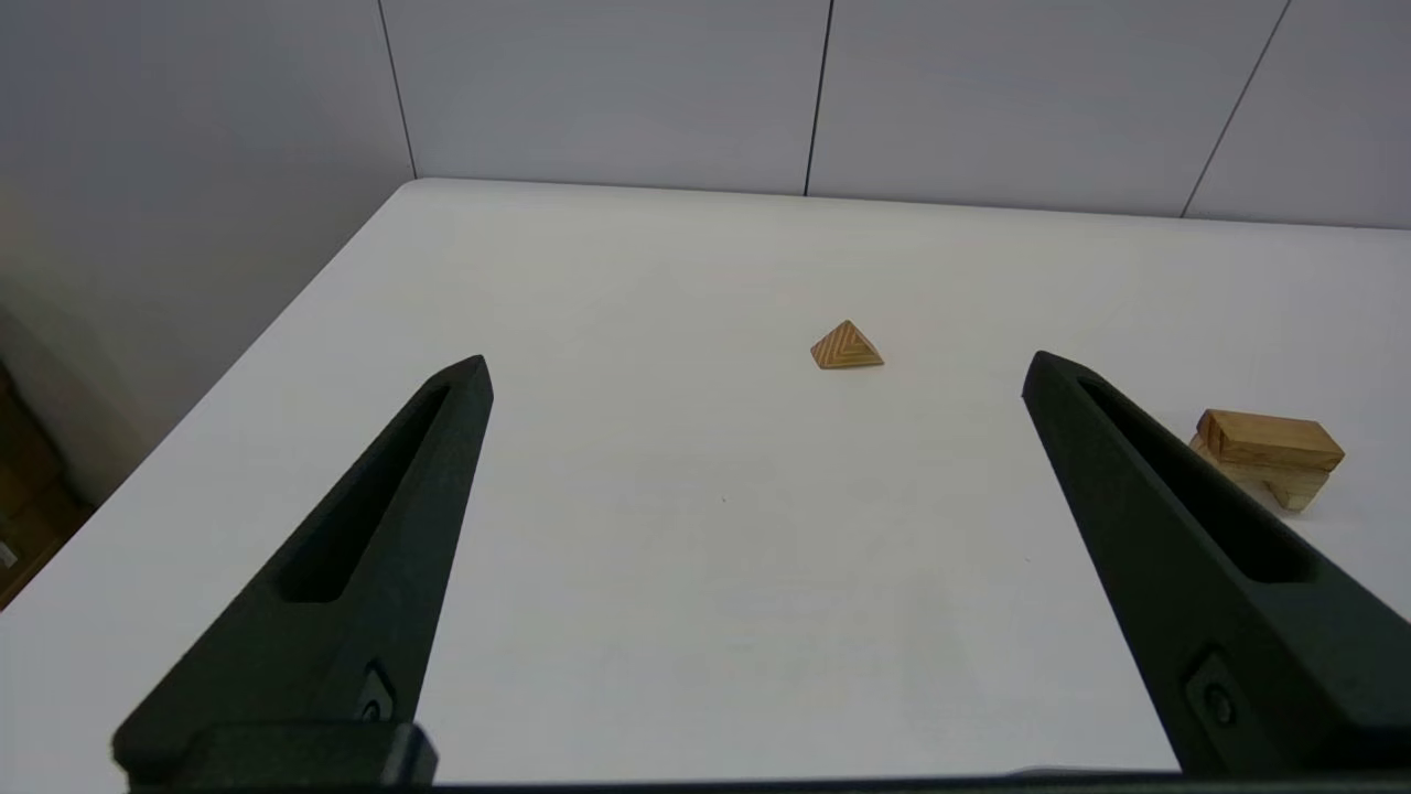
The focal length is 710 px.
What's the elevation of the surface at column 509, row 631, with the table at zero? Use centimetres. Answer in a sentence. It's 0.0 centimeters up.
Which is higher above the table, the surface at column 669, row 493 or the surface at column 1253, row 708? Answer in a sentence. It's the surface at column 1253, row 708.
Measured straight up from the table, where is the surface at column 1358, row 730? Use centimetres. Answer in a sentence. It's 22.9 centimeters up.
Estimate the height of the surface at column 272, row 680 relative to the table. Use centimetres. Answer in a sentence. Its height is 22.4 centimeters.
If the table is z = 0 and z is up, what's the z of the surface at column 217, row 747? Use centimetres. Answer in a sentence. It's 22.6 centimeters up.
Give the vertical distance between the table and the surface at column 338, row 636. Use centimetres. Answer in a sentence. It's 22.4 centimeters up.
